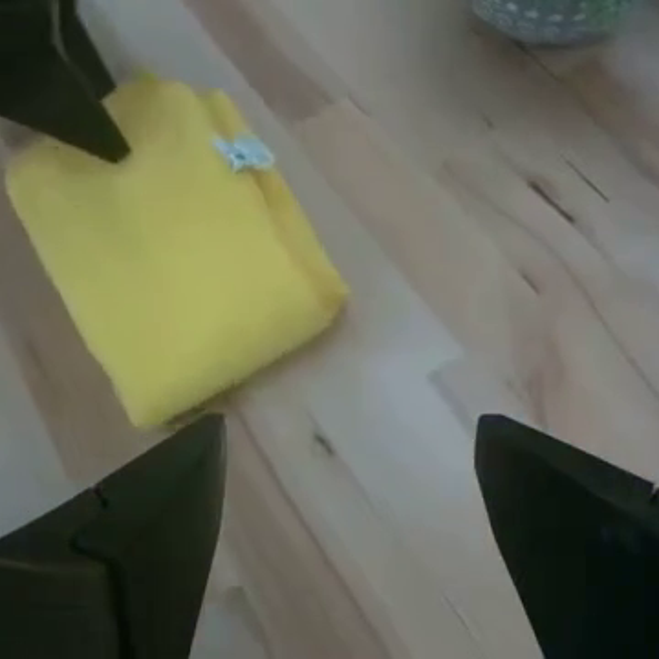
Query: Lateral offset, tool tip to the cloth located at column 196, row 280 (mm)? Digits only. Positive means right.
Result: -54
